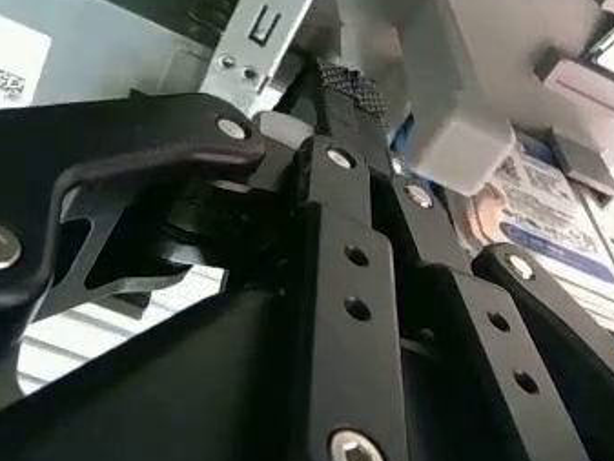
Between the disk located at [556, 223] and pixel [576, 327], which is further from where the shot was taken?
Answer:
the disk located at [556, 223]
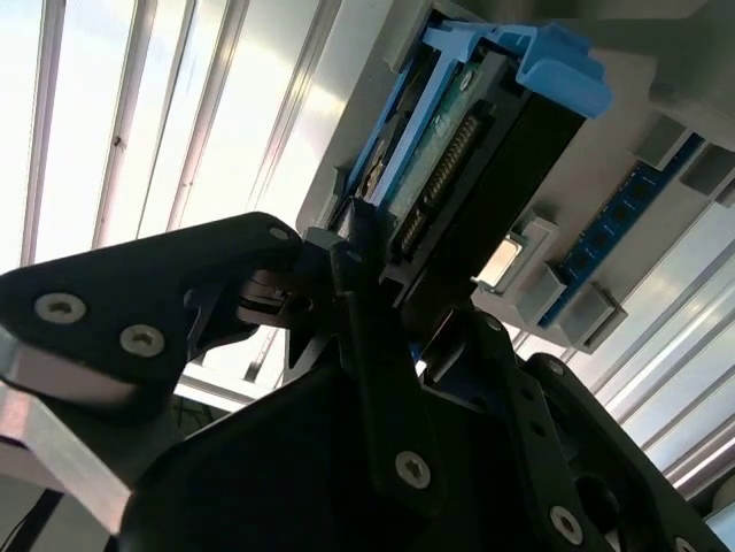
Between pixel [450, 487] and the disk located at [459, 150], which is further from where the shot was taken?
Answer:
the disk located at [459, 150]
